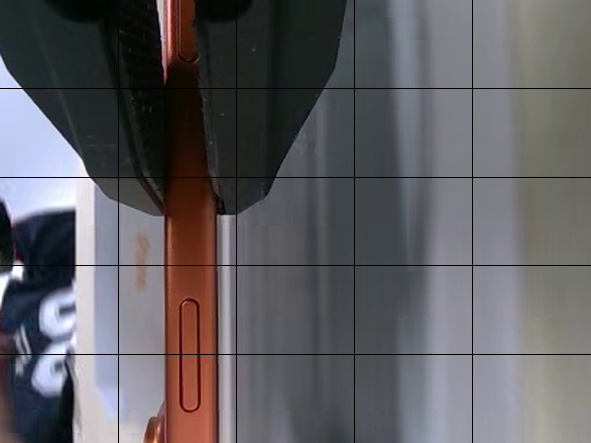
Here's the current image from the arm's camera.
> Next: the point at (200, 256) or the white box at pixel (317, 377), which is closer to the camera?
point at (200, 256)
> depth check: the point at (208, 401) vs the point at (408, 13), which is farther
point at (408, 13)
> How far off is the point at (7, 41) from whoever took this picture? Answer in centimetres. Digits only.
6
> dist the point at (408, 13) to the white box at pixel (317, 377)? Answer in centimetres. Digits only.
10
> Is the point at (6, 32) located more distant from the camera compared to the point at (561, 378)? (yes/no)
No.
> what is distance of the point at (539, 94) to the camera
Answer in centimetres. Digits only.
10
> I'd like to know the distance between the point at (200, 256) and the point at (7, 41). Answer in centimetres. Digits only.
4
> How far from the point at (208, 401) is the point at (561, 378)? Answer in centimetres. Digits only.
6
